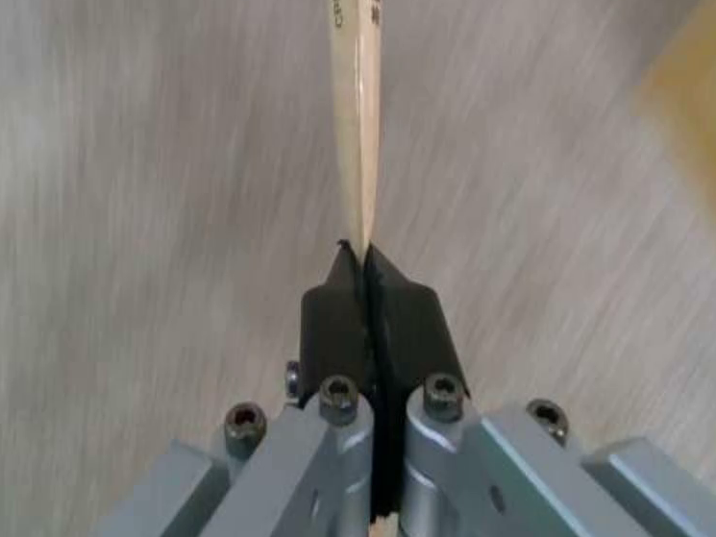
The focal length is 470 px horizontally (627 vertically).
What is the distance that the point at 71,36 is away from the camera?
0.267m

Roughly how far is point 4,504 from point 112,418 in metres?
0.056

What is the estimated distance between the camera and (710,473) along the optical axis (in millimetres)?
378

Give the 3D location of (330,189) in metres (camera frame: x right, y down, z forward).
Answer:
(-0.020, -0.039, 0.310)

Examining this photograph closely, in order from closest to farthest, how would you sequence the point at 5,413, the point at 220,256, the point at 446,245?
1. the point at 5,413
2. the point at 220,256
3. the point at 446,245

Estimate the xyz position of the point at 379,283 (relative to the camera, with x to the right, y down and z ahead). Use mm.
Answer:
(5, 3, 125)

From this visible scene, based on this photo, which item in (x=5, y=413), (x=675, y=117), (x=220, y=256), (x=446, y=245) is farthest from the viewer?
(x=675, y=117)

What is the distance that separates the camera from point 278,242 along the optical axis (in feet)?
0.946

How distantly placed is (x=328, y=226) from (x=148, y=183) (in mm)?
112

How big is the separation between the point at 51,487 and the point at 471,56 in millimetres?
362

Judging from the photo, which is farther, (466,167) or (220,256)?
(466,167)

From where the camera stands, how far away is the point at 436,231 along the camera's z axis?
33.5 centimetres

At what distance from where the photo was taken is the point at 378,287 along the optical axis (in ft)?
0.408

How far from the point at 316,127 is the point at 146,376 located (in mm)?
163

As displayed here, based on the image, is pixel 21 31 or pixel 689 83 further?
pixel 689 83

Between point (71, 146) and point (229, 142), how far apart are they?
0.091 meters

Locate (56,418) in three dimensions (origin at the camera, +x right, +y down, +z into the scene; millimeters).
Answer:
(-155, 58, 224)

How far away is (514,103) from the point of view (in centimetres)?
38.8

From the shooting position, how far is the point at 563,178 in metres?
0.390

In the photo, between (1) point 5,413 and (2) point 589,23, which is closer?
(1) point 5,413

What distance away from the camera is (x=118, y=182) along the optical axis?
26.0cm

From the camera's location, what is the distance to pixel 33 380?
0.223 m

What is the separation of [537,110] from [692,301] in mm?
178
